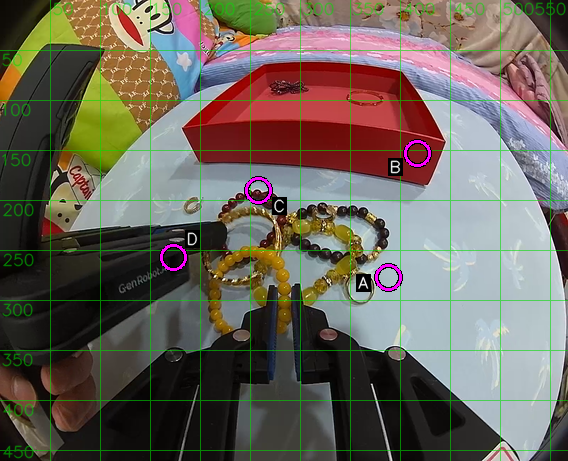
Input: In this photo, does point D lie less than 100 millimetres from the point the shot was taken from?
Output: Yep
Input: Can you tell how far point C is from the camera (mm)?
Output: 183
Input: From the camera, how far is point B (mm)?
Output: 142
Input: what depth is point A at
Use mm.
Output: 134
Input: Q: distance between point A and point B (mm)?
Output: 100
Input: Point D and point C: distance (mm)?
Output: 114
